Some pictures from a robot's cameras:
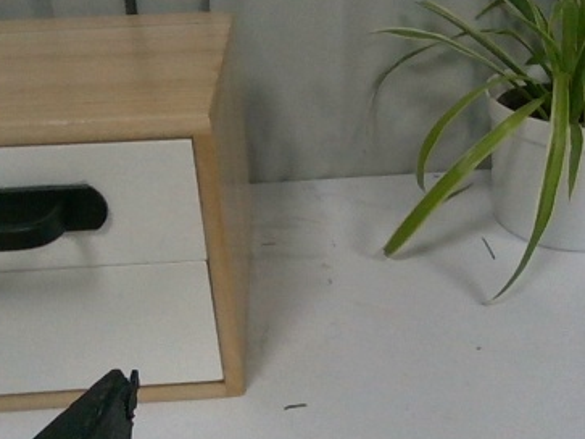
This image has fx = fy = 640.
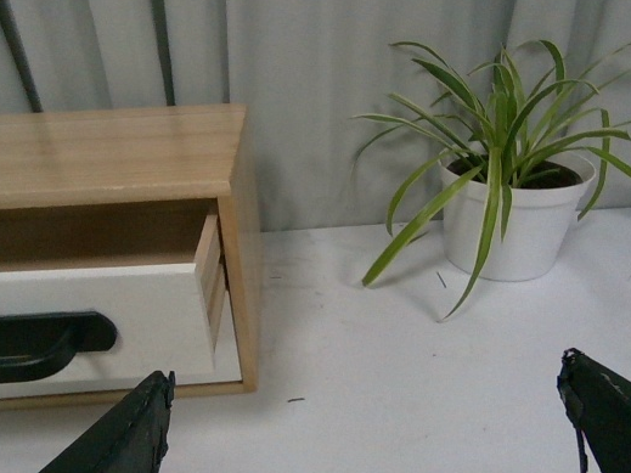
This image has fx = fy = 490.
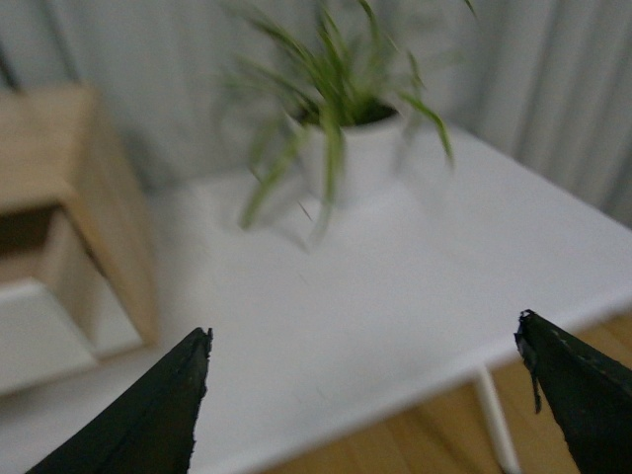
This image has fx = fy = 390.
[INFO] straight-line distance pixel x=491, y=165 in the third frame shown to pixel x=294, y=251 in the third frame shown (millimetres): 402
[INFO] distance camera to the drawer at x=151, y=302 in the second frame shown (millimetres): 273
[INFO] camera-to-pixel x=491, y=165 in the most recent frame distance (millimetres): 696
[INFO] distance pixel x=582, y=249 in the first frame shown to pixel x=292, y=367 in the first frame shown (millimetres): 308
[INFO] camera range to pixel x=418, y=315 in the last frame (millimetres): 452
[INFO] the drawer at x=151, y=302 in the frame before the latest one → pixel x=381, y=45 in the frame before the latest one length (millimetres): 476
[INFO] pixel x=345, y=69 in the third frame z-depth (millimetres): 553
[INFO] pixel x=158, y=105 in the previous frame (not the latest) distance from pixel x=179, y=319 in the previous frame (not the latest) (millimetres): 405
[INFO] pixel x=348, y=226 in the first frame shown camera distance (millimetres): 659
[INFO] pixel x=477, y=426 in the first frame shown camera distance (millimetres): 427
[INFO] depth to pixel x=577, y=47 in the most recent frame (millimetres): 685
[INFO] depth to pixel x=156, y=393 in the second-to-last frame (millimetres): 91
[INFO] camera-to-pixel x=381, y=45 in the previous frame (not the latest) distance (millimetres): 619
